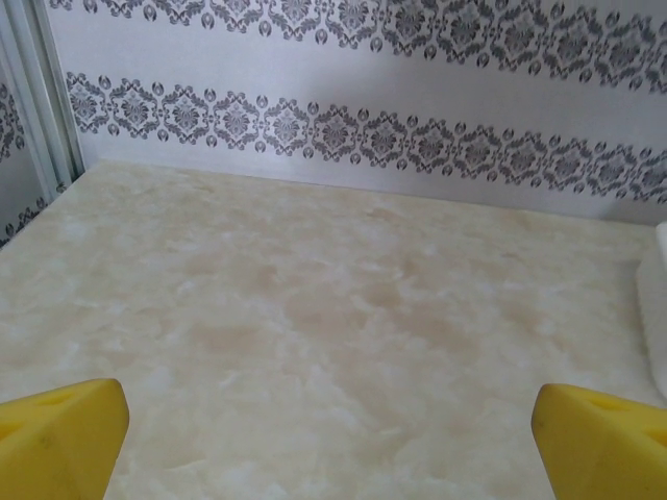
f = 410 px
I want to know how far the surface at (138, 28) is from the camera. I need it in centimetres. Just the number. 43.0
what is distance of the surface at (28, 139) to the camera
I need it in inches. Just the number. 18.1
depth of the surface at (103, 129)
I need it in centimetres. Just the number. 49.6
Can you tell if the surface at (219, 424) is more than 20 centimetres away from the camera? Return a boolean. True
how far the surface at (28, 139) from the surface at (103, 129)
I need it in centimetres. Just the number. 7.8
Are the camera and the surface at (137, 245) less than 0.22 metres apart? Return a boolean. False
